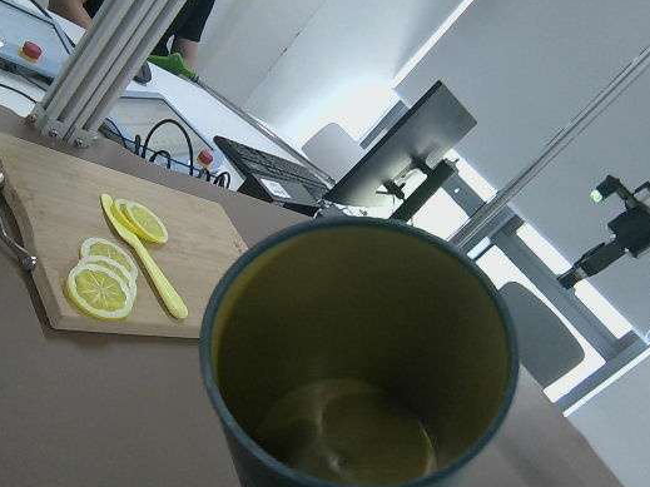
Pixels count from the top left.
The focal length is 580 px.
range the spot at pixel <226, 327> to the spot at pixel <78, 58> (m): 0.561
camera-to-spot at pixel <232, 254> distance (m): 0.733
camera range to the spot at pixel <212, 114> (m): 1.536
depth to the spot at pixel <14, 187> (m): 0.517
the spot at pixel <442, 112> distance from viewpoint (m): 1.237
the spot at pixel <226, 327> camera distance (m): 0.159
